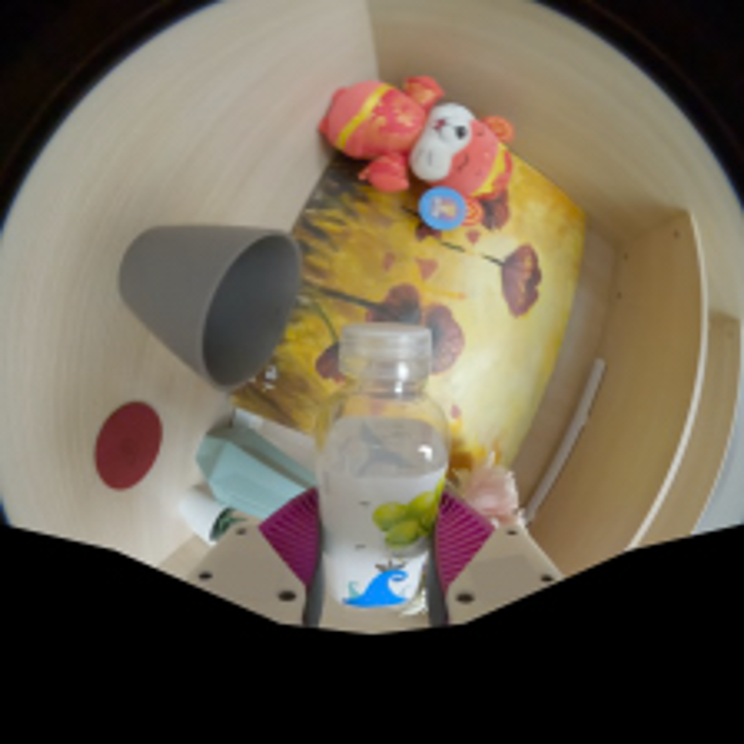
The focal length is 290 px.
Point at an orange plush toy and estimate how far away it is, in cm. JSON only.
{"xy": [396, 131], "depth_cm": 22.1}
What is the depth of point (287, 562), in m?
0.08
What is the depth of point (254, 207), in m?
0.23
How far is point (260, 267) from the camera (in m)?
0.17
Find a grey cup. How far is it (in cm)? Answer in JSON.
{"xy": [220, 297], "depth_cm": 17.7}
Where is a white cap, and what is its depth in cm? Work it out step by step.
Position in the image: (376, 350)
Endpoints: (340, 350), (430, 350)
Apparent span = 430 - 340 = 90 px
Real span ≈ 3.4 cm
Depth = focal length · real span / apparent span = 290 · 3.4 / 90 = 11.0 cm
